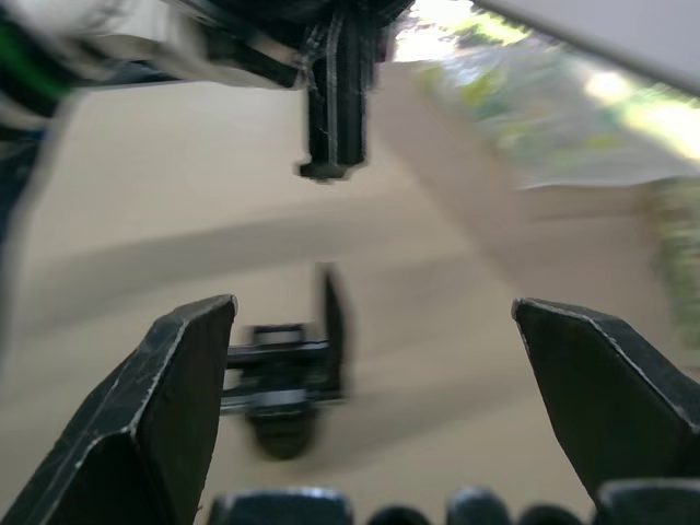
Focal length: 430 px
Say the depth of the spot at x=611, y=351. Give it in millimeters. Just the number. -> 71
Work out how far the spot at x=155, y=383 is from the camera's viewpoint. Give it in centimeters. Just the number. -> 6.4
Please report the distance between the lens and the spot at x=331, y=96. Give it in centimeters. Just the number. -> 14.1
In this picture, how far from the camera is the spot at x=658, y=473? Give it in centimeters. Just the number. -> 6.2
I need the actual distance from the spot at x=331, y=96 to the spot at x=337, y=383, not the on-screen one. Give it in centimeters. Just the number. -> 14.2
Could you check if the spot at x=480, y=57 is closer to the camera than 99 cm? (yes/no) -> Yes
